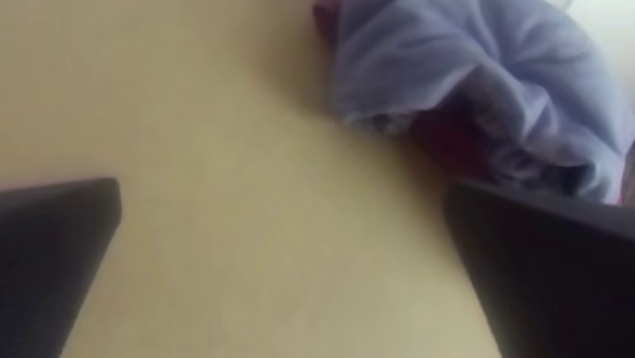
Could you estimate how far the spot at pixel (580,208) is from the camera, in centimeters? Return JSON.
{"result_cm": 7}
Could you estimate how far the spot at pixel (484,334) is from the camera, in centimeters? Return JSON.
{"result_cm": 35}
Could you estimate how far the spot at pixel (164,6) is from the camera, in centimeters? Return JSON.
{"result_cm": 42}
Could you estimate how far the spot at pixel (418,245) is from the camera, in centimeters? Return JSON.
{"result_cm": 37}
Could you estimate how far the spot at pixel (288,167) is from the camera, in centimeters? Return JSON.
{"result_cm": 38}
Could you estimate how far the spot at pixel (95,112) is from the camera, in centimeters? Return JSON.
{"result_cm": 37}
